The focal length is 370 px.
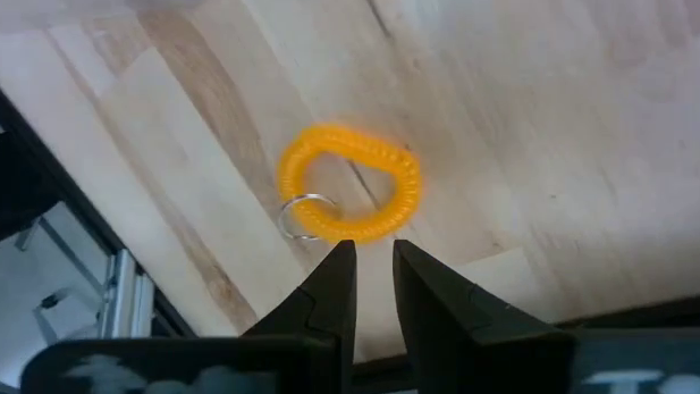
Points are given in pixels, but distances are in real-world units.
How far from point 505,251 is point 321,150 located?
8.0 centimetres

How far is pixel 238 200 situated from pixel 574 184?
13.5cm

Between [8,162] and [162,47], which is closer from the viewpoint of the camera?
[162,47]

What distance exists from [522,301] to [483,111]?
0.079 meters

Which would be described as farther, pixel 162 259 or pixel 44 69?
pixel 162 259

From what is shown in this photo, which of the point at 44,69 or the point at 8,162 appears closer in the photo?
the point at 44,69

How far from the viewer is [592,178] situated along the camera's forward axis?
121 millimetres

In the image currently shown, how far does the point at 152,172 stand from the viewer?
17.8 centimetres

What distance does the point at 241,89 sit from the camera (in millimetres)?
144

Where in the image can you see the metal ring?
(303, 216)

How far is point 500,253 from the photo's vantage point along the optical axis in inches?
5.60

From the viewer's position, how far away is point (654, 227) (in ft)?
0.398

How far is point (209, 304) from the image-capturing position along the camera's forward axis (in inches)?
8.30

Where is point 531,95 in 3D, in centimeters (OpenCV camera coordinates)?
(5.7, -3.2, 11.5)

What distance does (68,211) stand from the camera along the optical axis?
0.665ft

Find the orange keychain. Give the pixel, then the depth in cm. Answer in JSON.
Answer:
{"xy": [350, 199], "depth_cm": 15.2}

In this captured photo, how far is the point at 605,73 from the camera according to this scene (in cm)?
10.7

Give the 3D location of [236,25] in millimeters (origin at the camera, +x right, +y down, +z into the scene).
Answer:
(-41, -63, 133)
